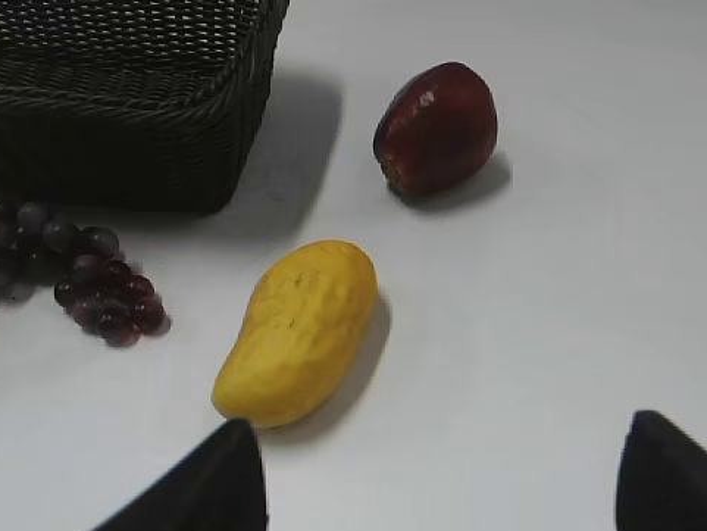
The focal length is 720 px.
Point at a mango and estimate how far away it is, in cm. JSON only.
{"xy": [313, 302], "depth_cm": 36.4}
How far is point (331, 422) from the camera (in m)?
0.380
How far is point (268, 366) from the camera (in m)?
0.346
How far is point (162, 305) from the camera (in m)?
0.423
